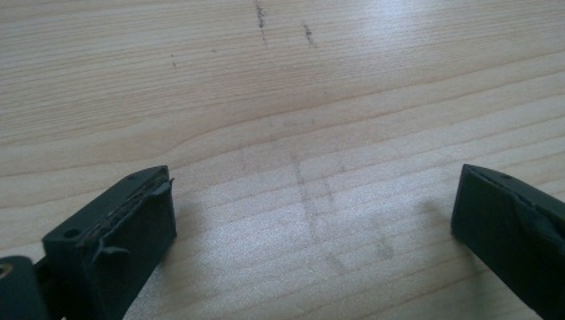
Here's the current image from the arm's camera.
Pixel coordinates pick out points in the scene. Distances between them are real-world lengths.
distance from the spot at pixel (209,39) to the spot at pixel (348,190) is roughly 4 inches
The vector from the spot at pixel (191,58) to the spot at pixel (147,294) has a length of 4 inches.
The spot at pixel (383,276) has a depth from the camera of 4 inches.
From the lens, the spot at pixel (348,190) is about 4 inches away.
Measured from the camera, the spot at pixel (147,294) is 3 inches away.
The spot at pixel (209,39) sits 5 inches from the camera.
